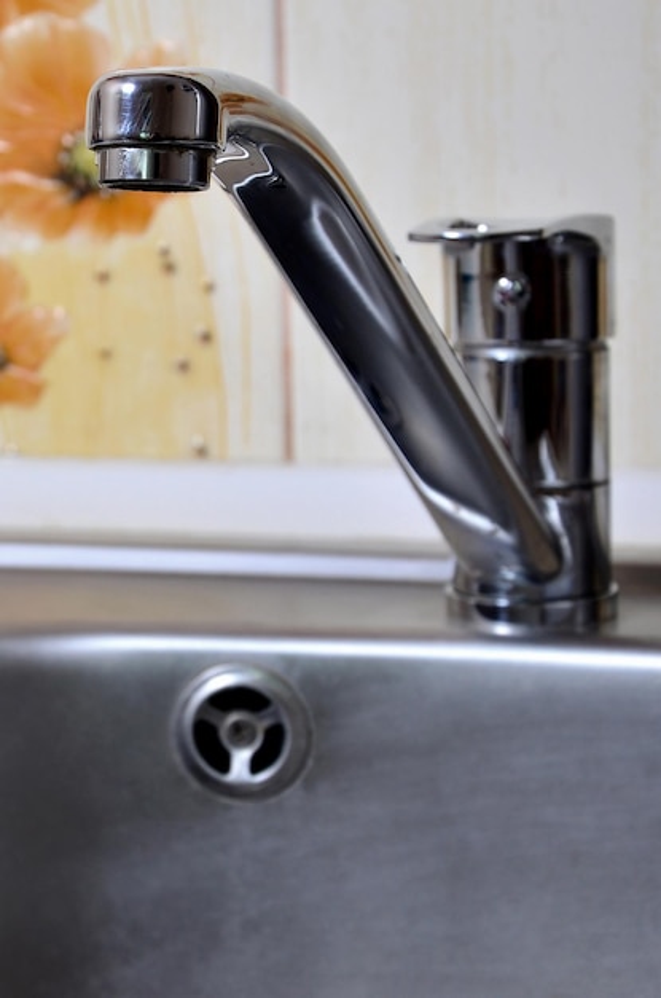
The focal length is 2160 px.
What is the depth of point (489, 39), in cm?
73.6
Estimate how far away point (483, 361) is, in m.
0.664
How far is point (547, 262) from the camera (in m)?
0.651
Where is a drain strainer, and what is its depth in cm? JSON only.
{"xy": [244, 732], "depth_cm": 67.0}
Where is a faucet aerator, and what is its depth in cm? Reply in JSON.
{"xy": [155, 168], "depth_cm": 51.8}
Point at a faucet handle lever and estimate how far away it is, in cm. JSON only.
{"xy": [526, 278], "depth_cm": 65.1}
